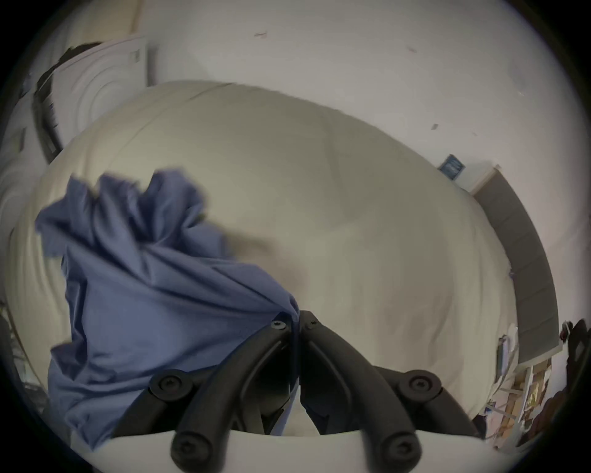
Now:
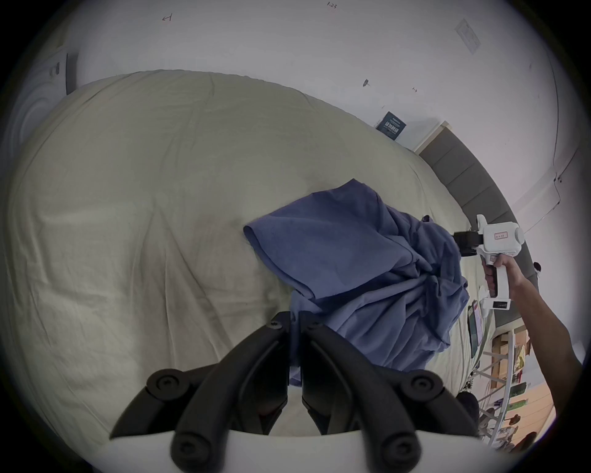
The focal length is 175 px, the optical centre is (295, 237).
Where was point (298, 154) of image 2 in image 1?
[407, 207]
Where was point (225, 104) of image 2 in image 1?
[344, 146]
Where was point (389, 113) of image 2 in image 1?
[451, 155]
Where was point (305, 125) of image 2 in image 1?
[402, 176]
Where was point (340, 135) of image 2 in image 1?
[423, 184]
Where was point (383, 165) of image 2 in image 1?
[452, 213]
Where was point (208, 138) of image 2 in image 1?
[352, 185]
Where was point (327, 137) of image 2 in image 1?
[417, 188]
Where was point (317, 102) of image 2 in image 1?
[398, 145]
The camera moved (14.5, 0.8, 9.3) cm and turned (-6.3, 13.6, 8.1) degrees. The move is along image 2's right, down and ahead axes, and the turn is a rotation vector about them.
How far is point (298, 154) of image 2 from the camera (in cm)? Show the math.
In image 1: (407, 207)
Lens distortion: too large to triangulate
Depth ~ 27.5 cm
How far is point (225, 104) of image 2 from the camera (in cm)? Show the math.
In image 1: (344, 146)
Lens distortion: too large to triangulate
Depth ~ 28.6 cm
